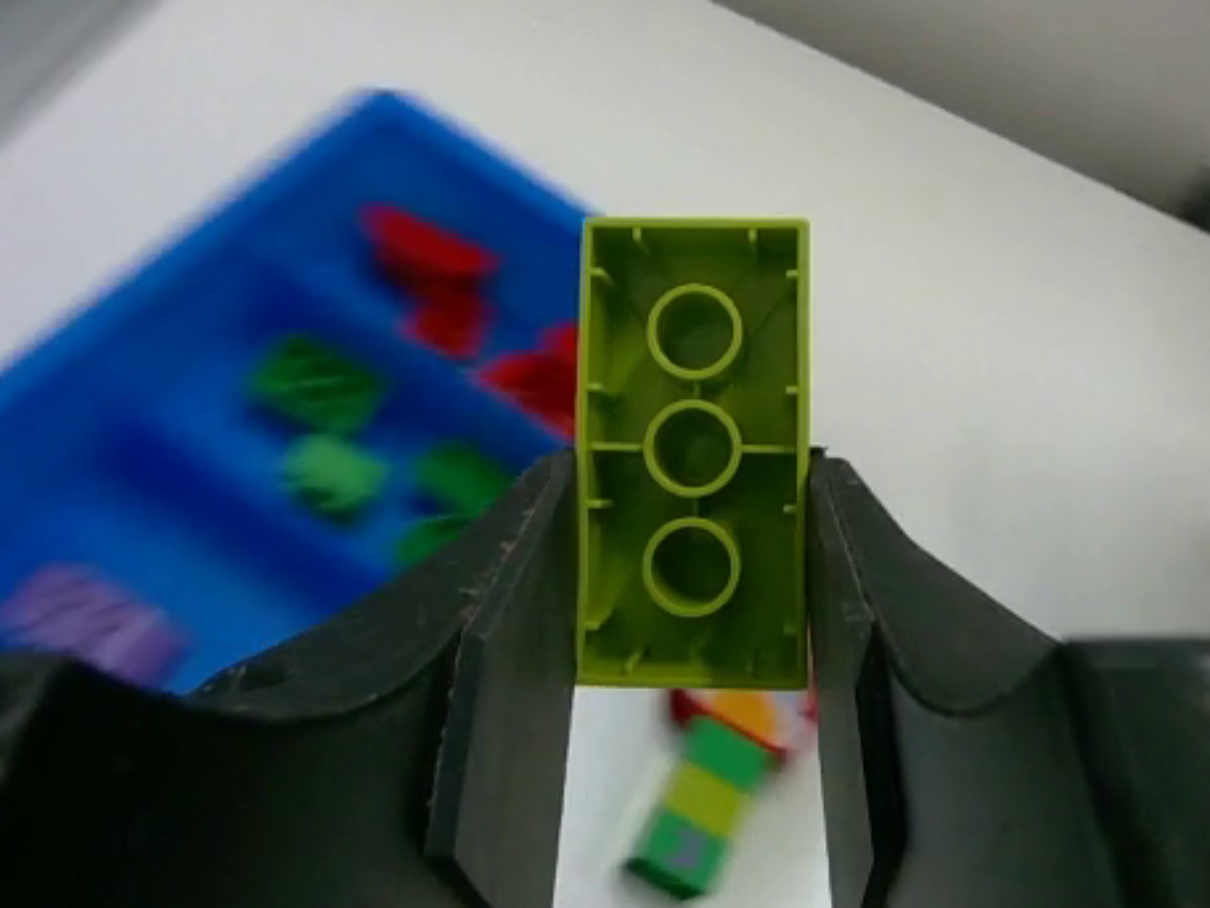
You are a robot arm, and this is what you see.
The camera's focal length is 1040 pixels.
Width-wise, the green brick at x=695, y=308 comes in at 3.2 cm.
The green brick at x=695, y=308 lies at a distance from the purple brick at x=64, y=607 of about 32.3 cm.
The green brick at x=695, y=308 has a depth from the camera of 15.0 cm.
The object referred to as the green brick at x=695, y=308 is roughly 6.5 cm long.
The purple brick at x=64, y=607 appears at a camera distance of 35.7 cm.
